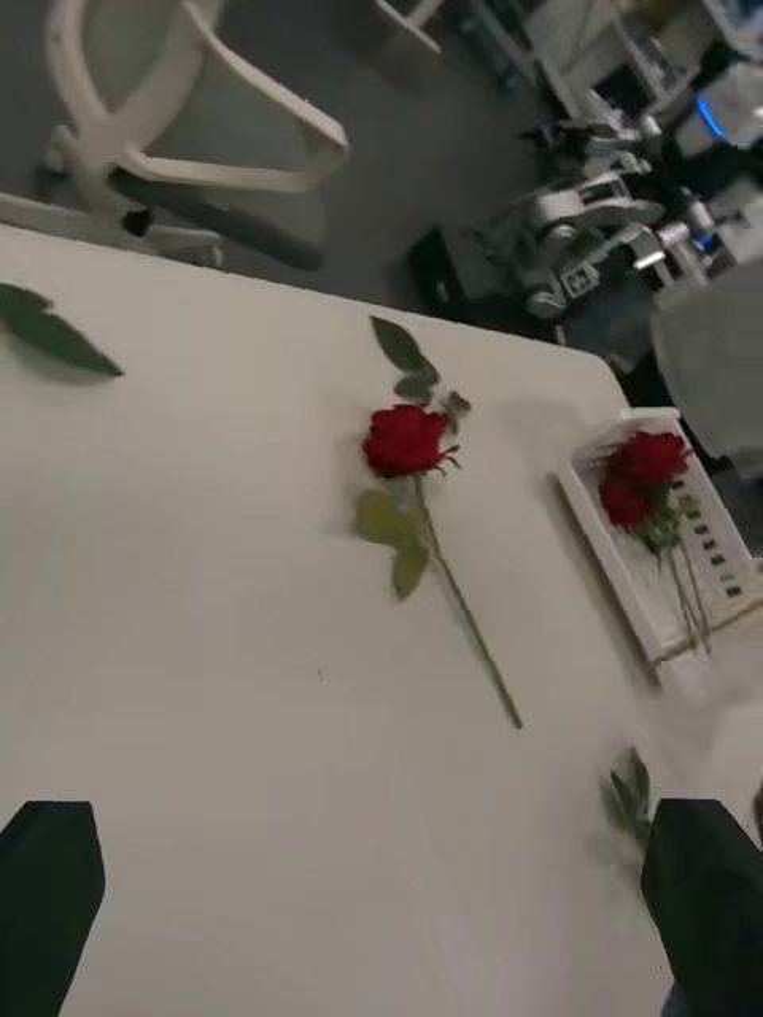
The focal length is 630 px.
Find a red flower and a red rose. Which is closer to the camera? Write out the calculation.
Red flower: pixel (644, 461), depth ≈ 82.1 cm
Red rose: pixel (398, 439), depth ≈ 54.6 cm
Comparison: 54.6 < 82.1
Closer to the camera: red rose
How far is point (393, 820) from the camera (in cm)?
42.4
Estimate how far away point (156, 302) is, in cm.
48.1
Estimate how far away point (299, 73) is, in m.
2.621
